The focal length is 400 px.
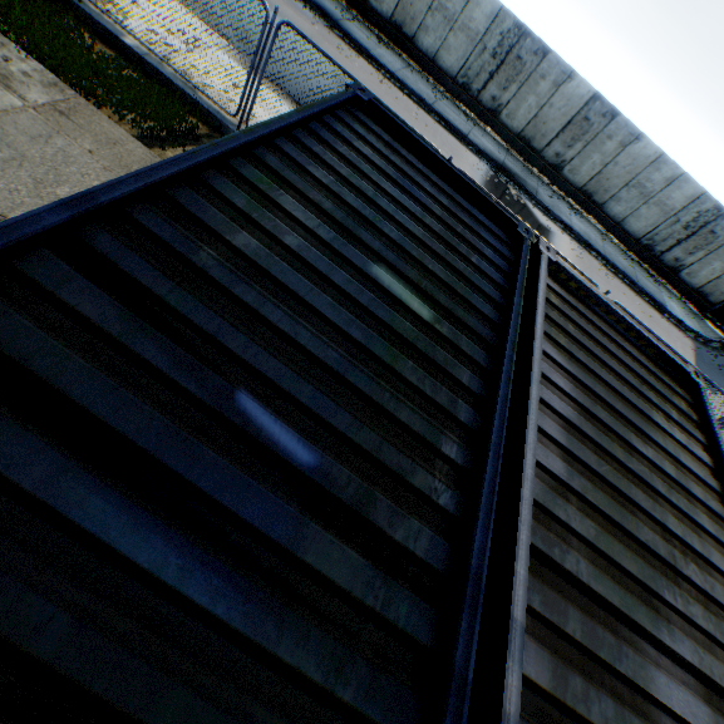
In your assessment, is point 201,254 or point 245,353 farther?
point 201,254

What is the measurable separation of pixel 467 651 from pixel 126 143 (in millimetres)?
7722

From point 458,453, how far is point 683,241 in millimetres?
21749

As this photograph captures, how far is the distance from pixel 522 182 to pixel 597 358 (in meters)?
14.9

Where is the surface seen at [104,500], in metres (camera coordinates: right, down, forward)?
(-0.87, 0.47, 1.34)

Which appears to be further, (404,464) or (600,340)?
(600,340)

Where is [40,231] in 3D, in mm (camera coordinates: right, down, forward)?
(-1331, -541, 1596)

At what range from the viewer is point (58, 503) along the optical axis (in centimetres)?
127

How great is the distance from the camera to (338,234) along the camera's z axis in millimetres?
2868

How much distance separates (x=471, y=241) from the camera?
12.8 feet

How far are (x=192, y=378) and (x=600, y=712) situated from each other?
7.95 ft

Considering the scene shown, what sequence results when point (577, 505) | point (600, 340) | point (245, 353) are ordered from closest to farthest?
1. point (245, 353)
2. point (577, 505)
3. point (600, 340)

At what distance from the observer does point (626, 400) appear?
153 inches

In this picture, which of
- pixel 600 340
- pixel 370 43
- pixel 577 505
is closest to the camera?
pixel 577 505

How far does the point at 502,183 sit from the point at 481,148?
175 cm

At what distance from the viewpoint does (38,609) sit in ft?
3.73

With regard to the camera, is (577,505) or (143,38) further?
(143,38)

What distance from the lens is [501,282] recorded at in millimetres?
3779

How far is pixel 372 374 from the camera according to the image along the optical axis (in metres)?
2.30

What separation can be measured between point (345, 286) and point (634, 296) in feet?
59.3

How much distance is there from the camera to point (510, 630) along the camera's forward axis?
1795mm

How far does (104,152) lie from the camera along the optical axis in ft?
19.2

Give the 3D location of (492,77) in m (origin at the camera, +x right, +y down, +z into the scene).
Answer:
(5.45, -11.98, 16.72)
